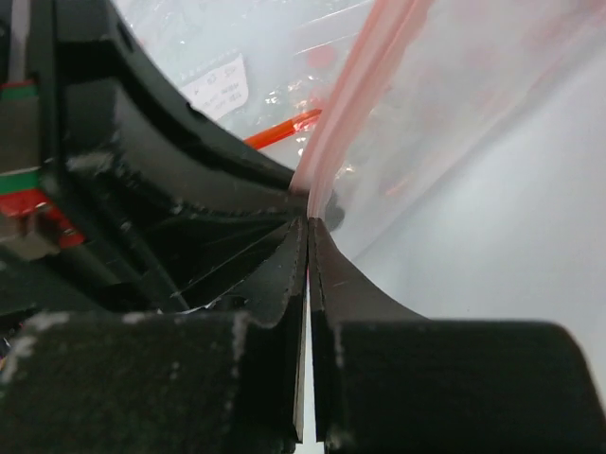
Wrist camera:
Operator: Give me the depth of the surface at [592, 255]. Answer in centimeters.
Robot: 19.8 cm
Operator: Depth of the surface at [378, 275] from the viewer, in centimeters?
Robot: 24.2 cm
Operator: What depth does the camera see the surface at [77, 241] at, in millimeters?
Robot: 87 mm
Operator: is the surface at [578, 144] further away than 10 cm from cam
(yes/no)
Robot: yes
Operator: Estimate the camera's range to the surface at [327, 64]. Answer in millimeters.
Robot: 261 mm
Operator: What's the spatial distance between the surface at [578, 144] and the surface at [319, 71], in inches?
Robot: 6.6 in
